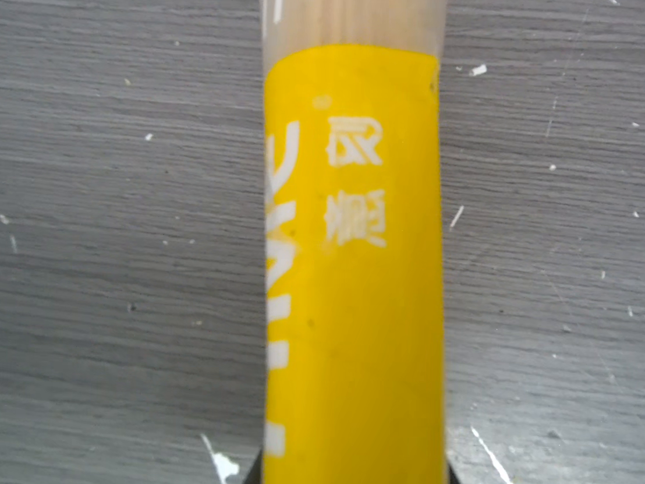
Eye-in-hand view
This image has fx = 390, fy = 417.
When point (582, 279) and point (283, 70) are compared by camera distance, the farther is point (582, 279).
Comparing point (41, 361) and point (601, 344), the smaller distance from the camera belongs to point (601, 344).
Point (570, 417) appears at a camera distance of 14.7 centimeters.
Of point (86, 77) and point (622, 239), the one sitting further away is point (86, 77).
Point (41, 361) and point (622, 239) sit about 23.5 centimeters from each other.
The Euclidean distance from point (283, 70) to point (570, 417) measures 15.5 centimeters.
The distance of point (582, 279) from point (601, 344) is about 2.4 centimeters.
